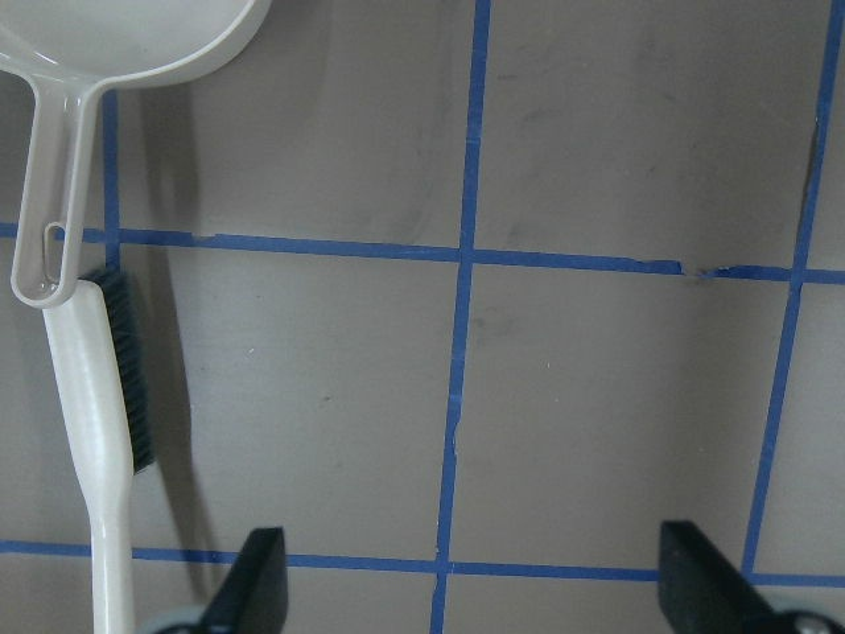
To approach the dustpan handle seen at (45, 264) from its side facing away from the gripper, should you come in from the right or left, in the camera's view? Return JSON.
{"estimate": "left"}
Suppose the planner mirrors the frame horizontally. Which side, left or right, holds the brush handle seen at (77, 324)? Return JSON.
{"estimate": "right"}
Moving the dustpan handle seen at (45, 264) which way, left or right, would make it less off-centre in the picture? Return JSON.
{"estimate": "right"}
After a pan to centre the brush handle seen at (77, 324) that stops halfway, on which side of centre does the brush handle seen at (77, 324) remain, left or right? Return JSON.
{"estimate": "left"}
